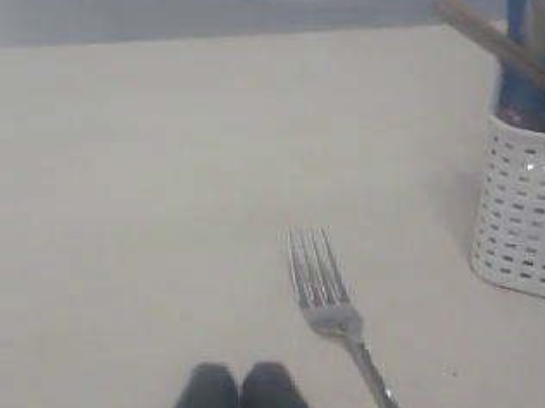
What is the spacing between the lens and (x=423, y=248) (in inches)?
17.97

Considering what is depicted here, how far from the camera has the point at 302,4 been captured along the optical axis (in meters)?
0.710

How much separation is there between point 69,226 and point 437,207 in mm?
208

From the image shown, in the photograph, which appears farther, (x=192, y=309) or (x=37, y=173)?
(x=37, y=173)

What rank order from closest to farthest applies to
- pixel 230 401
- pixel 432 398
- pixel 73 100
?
pixel 230 401
pixel 432 398
pixel 73 100

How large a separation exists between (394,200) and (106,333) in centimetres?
19.4

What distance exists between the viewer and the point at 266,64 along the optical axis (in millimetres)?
649

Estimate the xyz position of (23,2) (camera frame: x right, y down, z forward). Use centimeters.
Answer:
(-19.1, -15.5, 65.0)

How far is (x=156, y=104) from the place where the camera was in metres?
0.580

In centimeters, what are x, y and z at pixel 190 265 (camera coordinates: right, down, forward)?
(-4.2, 3.2, 43.0)

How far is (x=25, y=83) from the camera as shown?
59.6 cm

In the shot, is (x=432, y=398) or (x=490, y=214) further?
(x=490, y=214)

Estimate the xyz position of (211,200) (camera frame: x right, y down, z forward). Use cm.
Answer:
(-3.5, -0.2, 48.4)

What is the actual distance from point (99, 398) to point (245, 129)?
250mm

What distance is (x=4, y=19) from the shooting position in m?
0.654

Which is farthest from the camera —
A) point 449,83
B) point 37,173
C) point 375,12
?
point 375,12

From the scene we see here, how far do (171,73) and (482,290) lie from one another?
29.9 cm

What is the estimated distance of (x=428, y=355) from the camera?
15.22 inches

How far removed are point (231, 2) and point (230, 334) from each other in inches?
14.92

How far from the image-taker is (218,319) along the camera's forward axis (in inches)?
15.65

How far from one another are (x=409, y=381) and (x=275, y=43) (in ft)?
1.240

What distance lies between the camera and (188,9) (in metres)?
0.687

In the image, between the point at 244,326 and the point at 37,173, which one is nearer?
the point at 244,326
